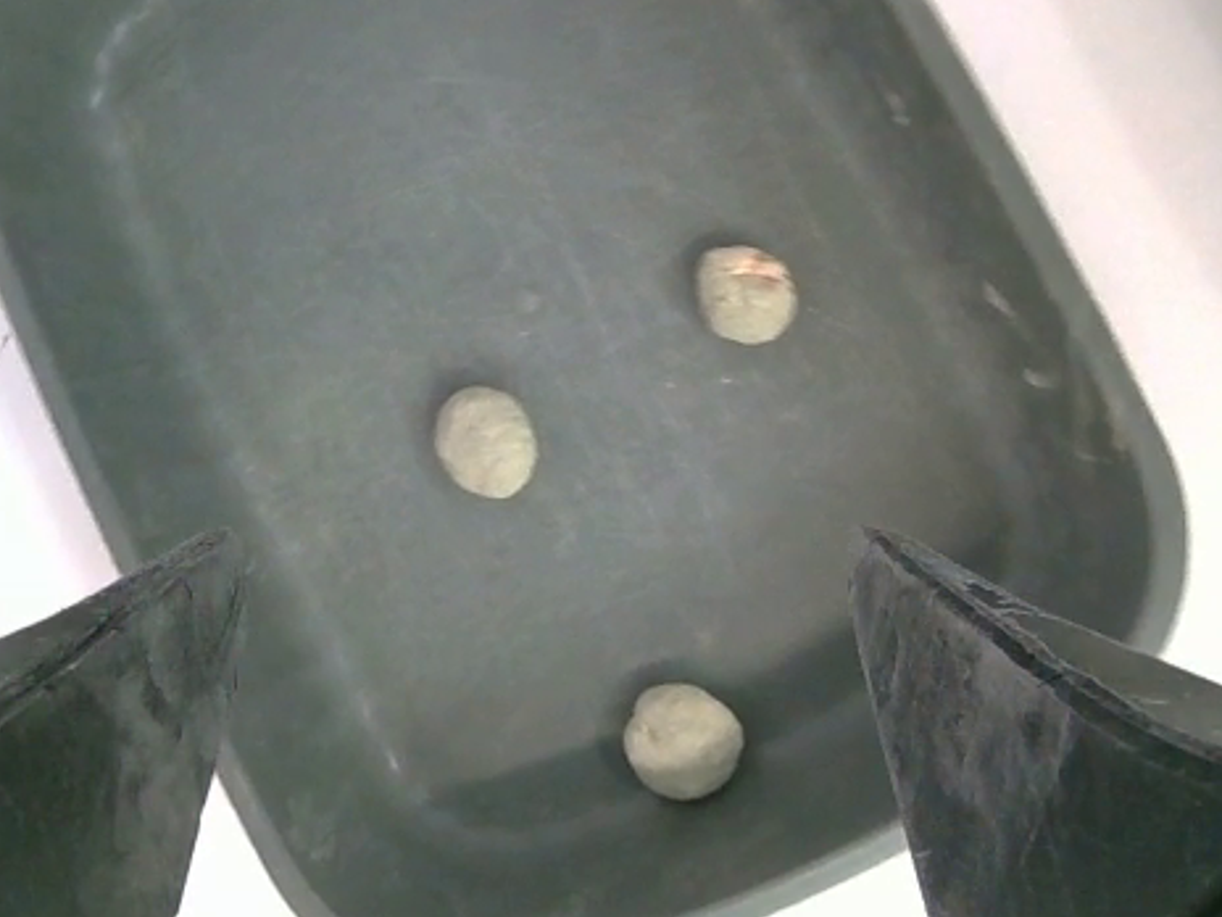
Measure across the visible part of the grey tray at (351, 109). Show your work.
True span: about 25.6 cm
Edge pixels: (101, 516), (972, 97)
Span in pixels = sqrt((972 - 101)^2 + (516 - 97)^2) = 967 px
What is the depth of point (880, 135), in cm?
29.9
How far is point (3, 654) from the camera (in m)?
0.099
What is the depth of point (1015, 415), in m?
0.294
